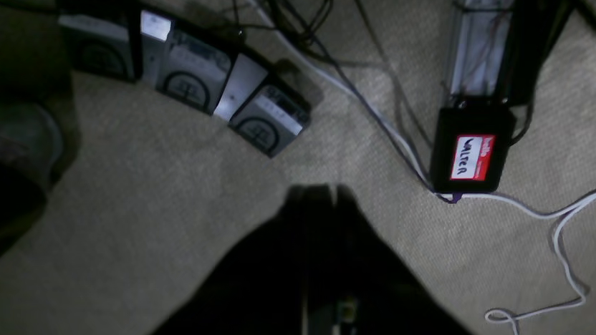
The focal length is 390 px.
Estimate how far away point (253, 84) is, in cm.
60.6
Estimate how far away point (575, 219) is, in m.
0.771
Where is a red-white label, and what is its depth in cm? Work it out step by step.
Position in the image: (470, 153)
Edge pixels: (467, 180), (477, 135)
Size in pixels = sqrt((477 - 467)**2 + (180 - 135)**2) = 46 px
Real size ~ 7.2 cm
Distance from the camera = focal length * real size / size in pixels = 390 * 7.2 / 46 = 61.0 cm
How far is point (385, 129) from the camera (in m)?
0.660
